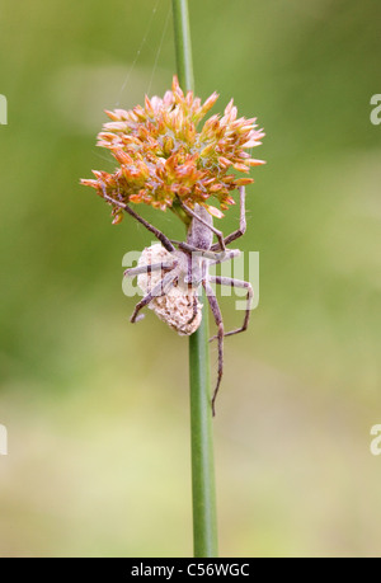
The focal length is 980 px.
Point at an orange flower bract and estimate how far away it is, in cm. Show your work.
Location: (175, 153)
Endpoints: (81, 180), (259, 142)
Apparent size = √((259 - 81)² + (180 - 142)²) = 182 px
Real size ≈ 2.5 cm
Depth = focal length × real size / apparent size = 980 × 2.5 / 182 = 13.5 cm
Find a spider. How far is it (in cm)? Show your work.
Location: (194, 268)
Endpoints: (179, 200), (215, 413)
Apparent size = √((215 - 179)² + (413 - 200)²) = 216 px
Real size ≈ 3.2 cm
Depth = focal length × real size / apparent size = 980 × 3.2 / 216 = 14.5 cm
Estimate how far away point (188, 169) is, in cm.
12.9
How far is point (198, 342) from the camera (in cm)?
12.8
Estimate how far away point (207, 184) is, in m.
0.13
